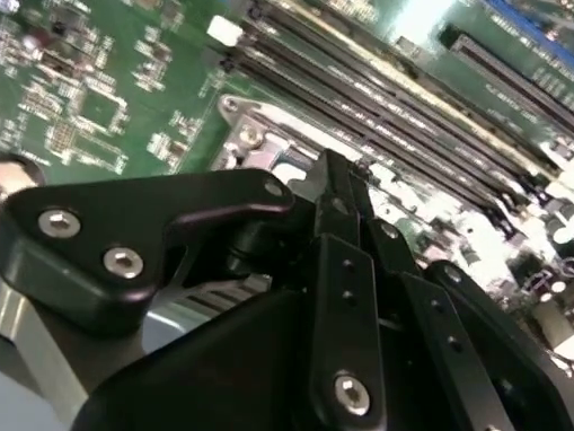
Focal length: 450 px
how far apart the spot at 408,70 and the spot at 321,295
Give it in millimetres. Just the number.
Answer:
118
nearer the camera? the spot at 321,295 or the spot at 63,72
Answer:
spot at 321,295
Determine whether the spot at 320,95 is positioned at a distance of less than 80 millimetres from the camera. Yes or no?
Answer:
No.
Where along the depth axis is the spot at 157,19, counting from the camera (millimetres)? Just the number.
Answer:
163
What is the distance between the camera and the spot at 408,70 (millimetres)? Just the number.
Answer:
166
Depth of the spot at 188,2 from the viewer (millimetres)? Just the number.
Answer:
159
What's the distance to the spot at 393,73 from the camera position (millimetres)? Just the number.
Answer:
167
